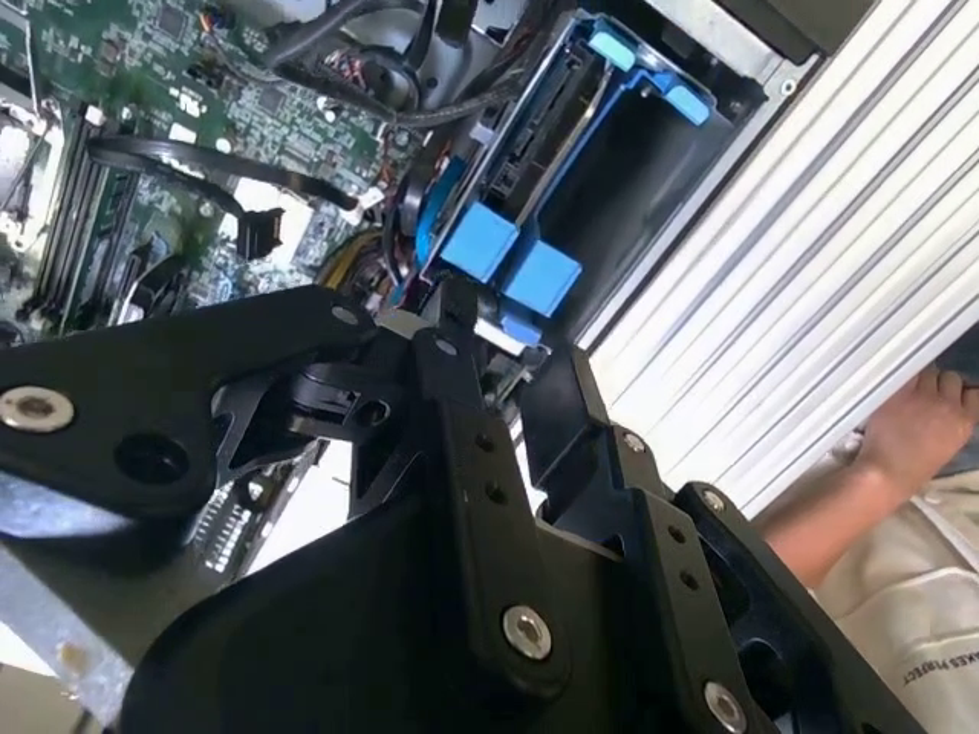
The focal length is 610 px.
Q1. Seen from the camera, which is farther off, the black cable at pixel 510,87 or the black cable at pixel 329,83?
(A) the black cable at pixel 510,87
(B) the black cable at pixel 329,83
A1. A

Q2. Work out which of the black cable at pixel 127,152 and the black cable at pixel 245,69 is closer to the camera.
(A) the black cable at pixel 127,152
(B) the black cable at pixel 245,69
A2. A

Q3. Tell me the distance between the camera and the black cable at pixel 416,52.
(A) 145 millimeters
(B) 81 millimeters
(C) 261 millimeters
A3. C

